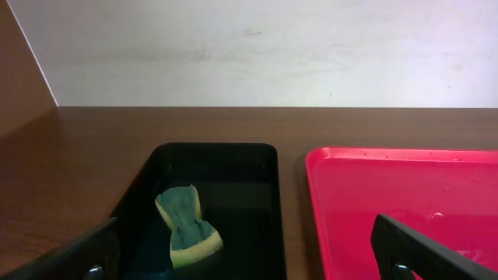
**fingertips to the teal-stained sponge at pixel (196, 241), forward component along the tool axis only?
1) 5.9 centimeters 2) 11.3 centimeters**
2) 11.3 centimeters

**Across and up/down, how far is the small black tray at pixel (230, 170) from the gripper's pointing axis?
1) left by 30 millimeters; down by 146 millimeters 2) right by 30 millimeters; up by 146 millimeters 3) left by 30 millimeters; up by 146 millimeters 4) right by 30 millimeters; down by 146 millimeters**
1) left by 30 millimeters; down by 146 millimeters

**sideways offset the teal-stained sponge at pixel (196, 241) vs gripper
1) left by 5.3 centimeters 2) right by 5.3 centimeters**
1) left by 5.3 centimeters

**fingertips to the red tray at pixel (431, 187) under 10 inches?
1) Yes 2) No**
2) No

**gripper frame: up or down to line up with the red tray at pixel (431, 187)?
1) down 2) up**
1) down

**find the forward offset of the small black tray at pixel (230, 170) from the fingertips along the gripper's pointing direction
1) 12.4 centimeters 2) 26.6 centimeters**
2) 26.6 centimeters

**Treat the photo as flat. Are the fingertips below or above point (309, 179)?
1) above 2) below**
2) below

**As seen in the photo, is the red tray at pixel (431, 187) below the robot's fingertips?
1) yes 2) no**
2) no

